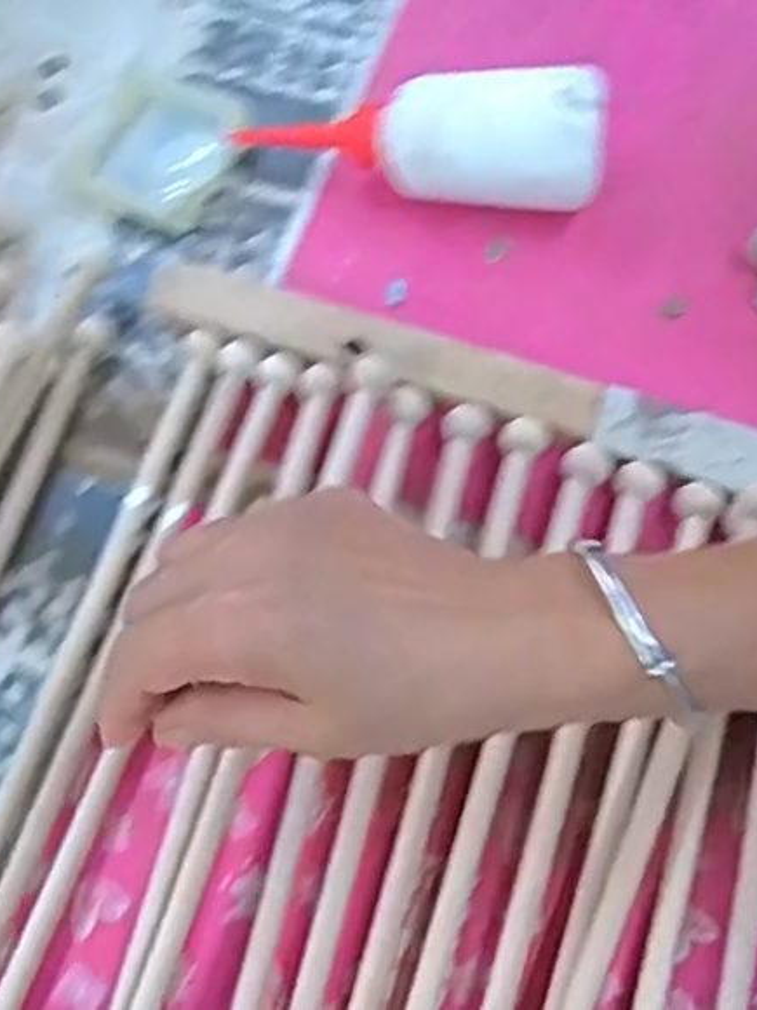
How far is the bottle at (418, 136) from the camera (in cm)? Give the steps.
Endpoints: (229, 136), (605, 136)
Real size ~ 18.3 cm
Size in pixels = 605 - 229 = 376 px
Focal length ~ 1010 px
Depth = focal length * real size / size in pixels = 1010 * 18.3 / 376 = 49.2 cm
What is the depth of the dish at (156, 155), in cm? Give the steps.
Endpoints: (194, 86), (119, 217)
Real size ~ 7.8 cm
Size in pixels = sqrt((194 - 119)**2 + (217 - 86)**2) = 151 px
Depth = focal length * real size / size in pixels = 1010 * 7.8 / 151 = 52.2 cm
